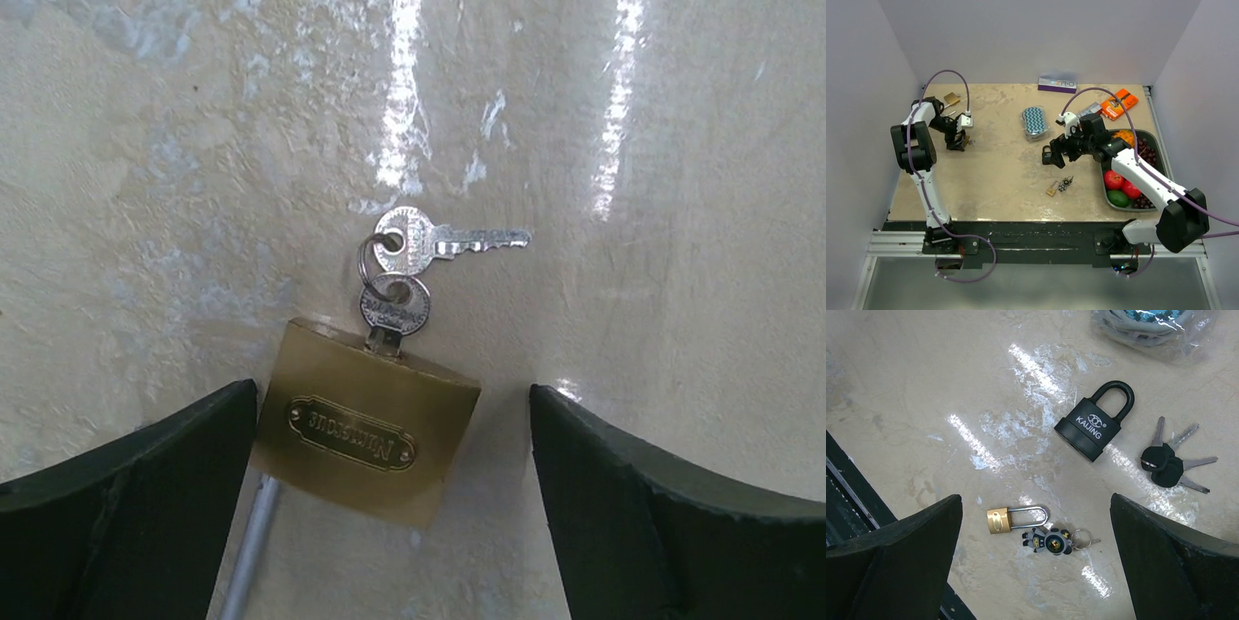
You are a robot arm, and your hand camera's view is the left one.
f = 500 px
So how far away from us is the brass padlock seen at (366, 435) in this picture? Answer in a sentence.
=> The camera sees the brass padlock seen at (366, 435) at a depth of 137 millimetres.
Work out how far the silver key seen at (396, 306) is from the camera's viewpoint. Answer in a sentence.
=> The scene depth at the silver key seen at (396, 306) is 147 millimetres.
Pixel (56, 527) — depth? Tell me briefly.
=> Pixel (56, 527) has a depth from the camera of 66 millimetres.
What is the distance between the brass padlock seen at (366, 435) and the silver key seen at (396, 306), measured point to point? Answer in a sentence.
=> In the real scene, the brass padlock seen at (366, 435) and the silver key seen at (396, 306) are separated by 38 millimetres, point to point.
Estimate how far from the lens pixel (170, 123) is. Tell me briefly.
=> In camera coordinates, pixel (170, 123) has a depth of 140 millimetres.
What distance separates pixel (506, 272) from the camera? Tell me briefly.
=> The z-distance from the camera to pixel (506, 272) is 148 millimetres.
